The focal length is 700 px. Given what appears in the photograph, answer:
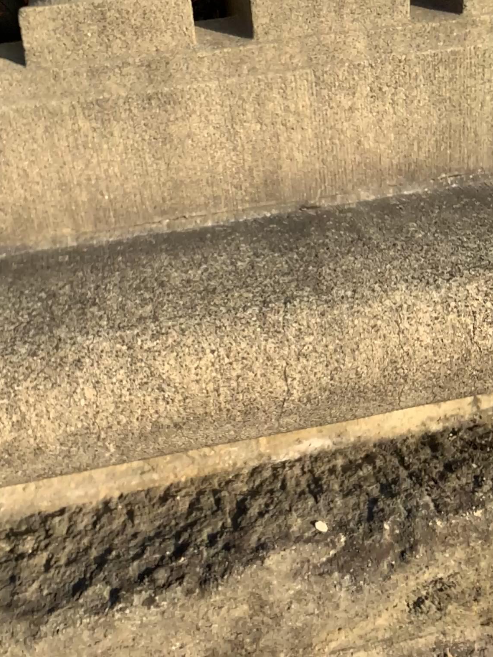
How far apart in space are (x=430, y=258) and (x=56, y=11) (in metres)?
0.49

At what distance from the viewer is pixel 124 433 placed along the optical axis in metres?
0.66

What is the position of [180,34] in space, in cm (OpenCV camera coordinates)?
(-7, -33, 77)

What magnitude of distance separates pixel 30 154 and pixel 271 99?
281 mm

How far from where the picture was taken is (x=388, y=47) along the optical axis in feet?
2.64

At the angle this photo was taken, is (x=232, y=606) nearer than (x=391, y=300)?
No

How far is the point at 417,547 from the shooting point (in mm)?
785

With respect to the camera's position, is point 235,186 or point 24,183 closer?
point 24,183

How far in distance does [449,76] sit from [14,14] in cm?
56

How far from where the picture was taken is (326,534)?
2.57ft

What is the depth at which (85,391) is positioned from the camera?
0.65m

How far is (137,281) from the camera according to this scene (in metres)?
0.75

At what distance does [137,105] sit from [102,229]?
6.0 inches

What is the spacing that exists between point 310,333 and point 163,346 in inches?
5.5

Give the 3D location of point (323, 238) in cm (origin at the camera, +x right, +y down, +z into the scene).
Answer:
(9, -10, 79)

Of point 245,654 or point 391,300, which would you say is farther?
point 245,654

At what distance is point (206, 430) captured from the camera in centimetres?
68

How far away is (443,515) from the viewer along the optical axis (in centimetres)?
79

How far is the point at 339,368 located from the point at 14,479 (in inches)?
12.8

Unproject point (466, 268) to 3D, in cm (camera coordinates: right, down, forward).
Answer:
(23, -6, 72)

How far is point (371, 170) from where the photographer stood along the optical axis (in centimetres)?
86

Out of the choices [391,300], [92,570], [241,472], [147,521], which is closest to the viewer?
[391,300]

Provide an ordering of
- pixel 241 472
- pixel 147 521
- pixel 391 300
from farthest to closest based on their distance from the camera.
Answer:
1. pixel 241 472
2. pixel 147 521
3. pixel 391 300
